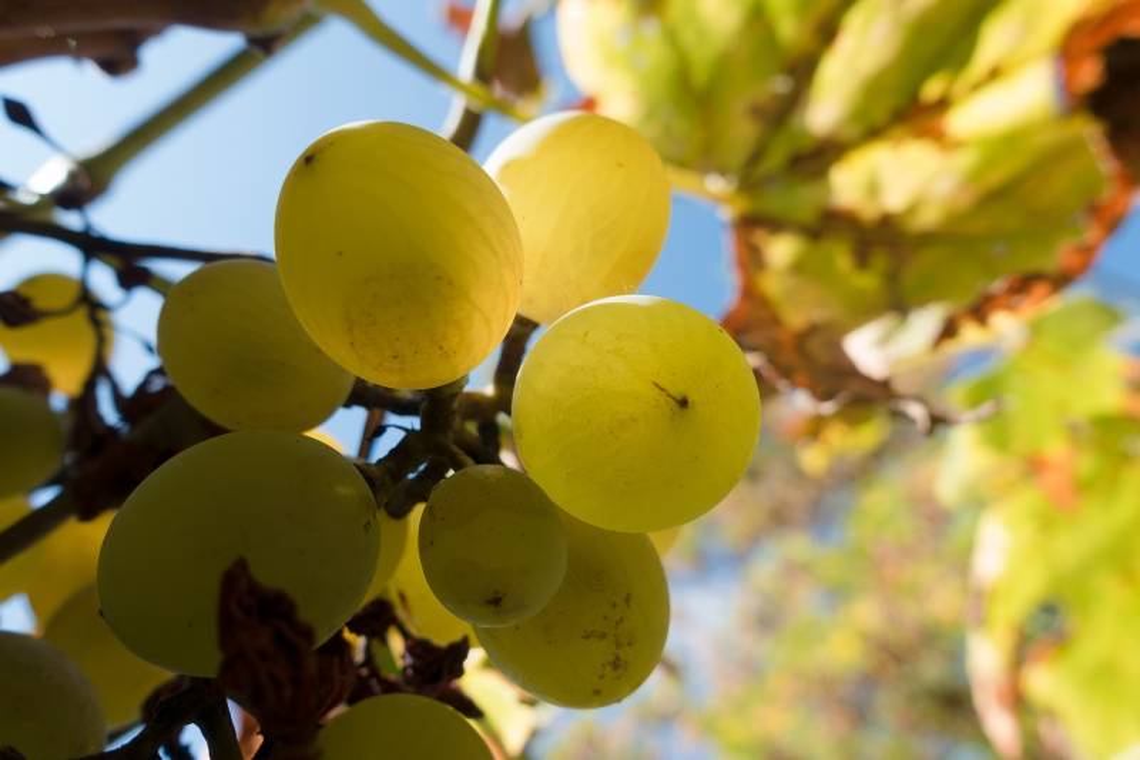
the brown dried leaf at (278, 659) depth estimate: 4.2 inches
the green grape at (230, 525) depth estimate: 4.4 inches
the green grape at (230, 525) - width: 0.7 inches
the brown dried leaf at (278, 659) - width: 0.4 inches
